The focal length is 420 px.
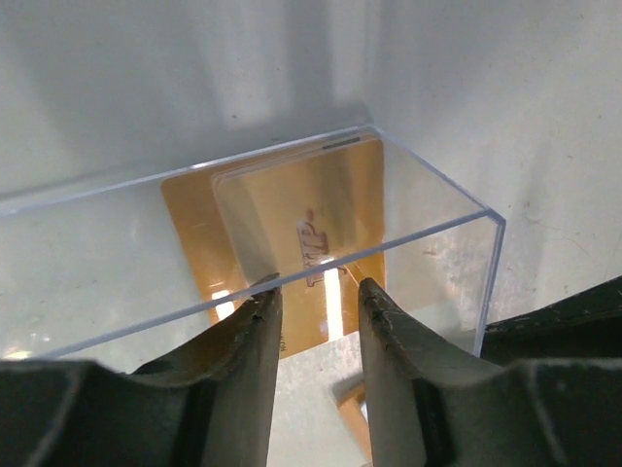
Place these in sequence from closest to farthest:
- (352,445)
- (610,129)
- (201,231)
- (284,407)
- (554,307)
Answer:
(554,307), (201,231), (610,129), (284,407), (352,445)

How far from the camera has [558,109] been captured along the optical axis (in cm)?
16.1

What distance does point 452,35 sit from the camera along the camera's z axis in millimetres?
131

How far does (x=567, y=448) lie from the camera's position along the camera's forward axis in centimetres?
2.9

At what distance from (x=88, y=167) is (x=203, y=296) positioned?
0.058 m

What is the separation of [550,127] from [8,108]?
7.19 inches

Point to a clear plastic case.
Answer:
(103, 254)

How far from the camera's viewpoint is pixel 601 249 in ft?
0.739

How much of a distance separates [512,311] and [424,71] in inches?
6.17

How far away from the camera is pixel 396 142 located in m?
0.145

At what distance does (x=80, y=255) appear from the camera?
0.133 meters

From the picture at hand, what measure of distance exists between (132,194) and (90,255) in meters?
0.025

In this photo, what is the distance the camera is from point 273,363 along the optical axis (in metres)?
0.127

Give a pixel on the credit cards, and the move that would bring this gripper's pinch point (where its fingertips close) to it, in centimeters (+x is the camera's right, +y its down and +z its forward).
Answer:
(297, 209), offset (-0.7, -2.7, -0.9)

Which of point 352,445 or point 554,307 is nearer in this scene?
point 554,307

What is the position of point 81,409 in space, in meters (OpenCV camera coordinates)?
(-0.019, 0.014, 0.034)

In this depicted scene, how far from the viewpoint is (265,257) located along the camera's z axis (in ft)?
0.481

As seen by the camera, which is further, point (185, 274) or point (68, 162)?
point (185, 274)

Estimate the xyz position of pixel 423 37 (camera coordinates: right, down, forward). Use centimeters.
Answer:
(3.5, -6.1, 12.9)
